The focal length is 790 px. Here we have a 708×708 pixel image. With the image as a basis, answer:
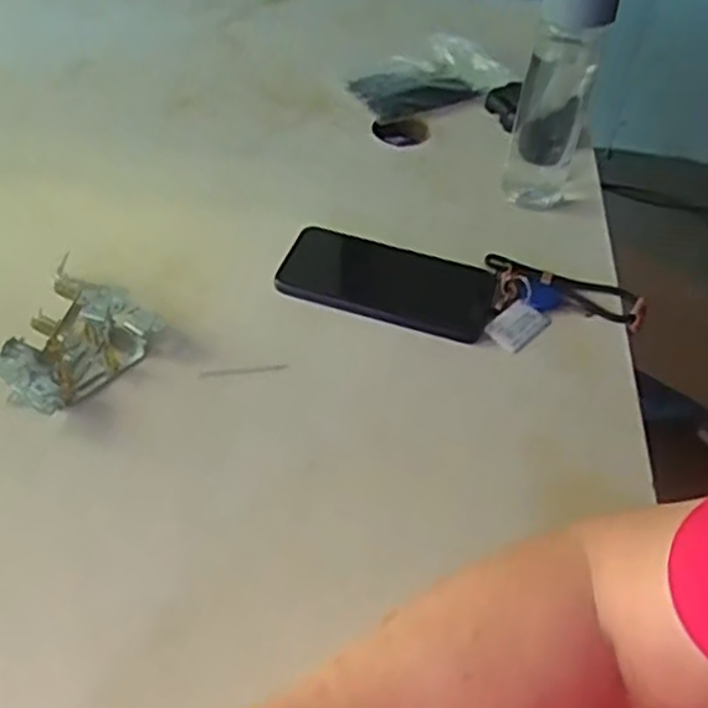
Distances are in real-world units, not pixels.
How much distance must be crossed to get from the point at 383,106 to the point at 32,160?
1.136ft

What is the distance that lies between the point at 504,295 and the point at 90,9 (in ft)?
2.026

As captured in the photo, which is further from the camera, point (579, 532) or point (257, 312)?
point (257, 312)

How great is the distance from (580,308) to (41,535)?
429 millimetres

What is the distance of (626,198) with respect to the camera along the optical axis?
7.086 feet

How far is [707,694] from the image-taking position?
368mm

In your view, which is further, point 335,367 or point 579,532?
point 335,367

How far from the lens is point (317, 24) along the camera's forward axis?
0.940 m

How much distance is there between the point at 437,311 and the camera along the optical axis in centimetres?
70.3

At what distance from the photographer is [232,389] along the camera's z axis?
556 mm

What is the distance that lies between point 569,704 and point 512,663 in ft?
0.138

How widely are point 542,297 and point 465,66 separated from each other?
0.365 metres

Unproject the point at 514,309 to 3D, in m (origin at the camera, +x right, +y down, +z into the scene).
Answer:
(0.126, -0.034, 0.620)

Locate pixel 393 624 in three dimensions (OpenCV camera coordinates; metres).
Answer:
(0.019, 0.132, 0.386)

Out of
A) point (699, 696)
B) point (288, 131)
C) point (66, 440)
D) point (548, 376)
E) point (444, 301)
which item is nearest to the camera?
point (699, 696)

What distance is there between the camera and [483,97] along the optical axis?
0.846m

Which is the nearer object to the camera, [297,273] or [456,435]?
[456,435]

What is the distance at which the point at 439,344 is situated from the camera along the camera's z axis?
1.939 ft

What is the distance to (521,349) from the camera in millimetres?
594

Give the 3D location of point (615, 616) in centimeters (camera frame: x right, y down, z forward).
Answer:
(12.3, 12.3, 37.1)

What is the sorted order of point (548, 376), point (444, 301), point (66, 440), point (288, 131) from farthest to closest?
point (288, 131), point (444, 301), point (548, 376), point (66, 440)

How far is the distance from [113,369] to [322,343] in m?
0.149

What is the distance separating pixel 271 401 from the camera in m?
0.549
